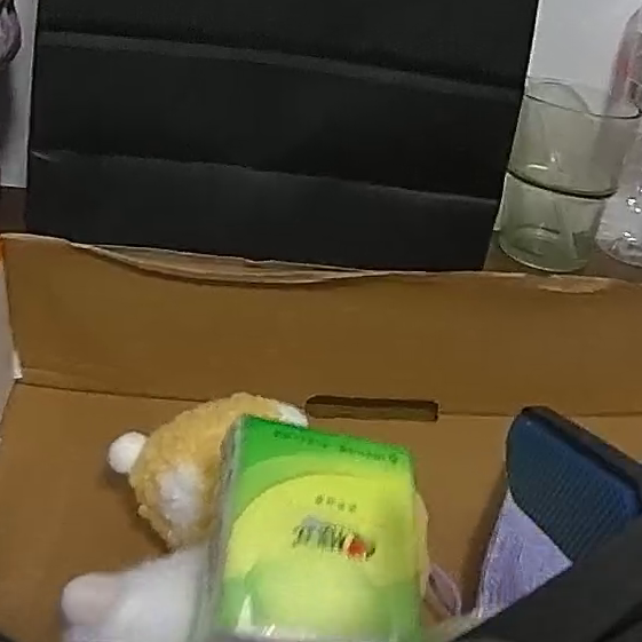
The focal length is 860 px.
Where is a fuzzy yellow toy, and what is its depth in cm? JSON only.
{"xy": [169, 466], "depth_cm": 26.0}
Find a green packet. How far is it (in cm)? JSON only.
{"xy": [315, 548], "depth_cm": 18.9}
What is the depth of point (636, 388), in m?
0.37
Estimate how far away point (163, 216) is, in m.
0.46
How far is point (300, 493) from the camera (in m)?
0.20
